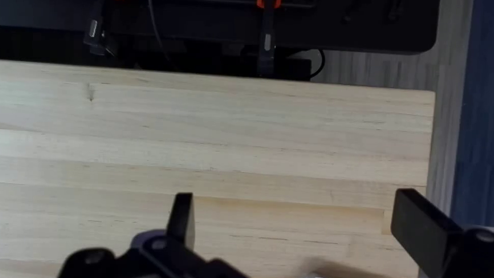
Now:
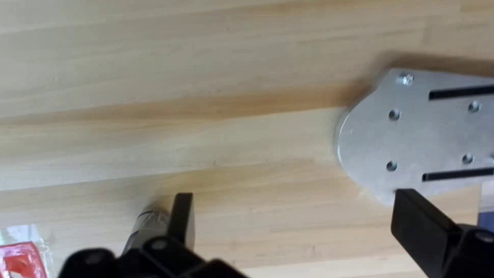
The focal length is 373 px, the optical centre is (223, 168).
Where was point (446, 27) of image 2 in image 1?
[354, 238]
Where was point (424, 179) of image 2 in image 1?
out of view
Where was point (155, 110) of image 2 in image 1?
hidden
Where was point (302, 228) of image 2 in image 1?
out of view
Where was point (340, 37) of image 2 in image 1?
[257, 232]
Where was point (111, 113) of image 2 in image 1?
[29, 266]
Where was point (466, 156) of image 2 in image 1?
out of view
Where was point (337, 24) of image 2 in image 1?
[254, 220]
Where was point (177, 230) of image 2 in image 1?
on the gripper
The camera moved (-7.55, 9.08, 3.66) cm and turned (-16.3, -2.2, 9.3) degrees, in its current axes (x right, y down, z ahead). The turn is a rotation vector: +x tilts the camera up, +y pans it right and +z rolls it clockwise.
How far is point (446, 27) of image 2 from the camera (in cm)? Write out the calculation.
Same point in image 1: (354, 238)
Lens distortion: small
Without the rotation = (354, 238) rotated by (16.3, 2.2, -9.3) degrees = (371, 108)
Shift in y = 108 − 27 = 81 px
Pixels from centre = 108 − 168 = -60 px
Depth = (focal length × move down − pixels from centre × move ahead) / shift = (373 × 9.08 − (-60) × 3.66) / 81 = (3386.84 − (-219.6)) / 81 = 3606.44 / 81 = 44.5 cm
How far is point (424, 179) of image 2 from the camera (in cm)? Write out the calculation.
Same point in image 1: out of view, so can't triangulate
Depth by eye ≈ 49.8 cm
